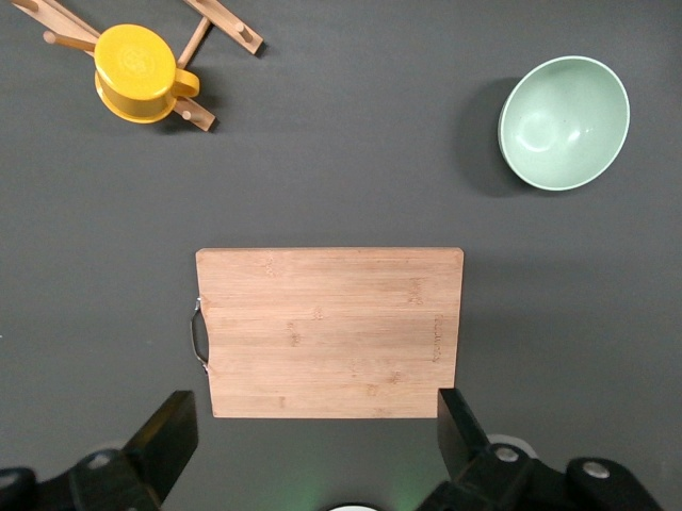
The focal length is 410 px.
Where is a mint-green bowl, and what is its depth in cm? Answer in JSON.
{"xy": [564, 121], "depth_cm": 46.5}
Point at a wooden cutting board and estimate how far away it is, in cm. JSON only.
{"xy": [331, 331], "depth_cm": 53.5}
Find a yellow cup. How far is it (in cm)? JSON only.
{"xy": [137, 71], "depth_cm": 36.8}
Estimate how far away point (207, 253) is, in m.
0.507
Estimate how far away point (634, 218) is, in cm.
50.6
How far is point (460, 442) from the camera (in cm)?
11.9
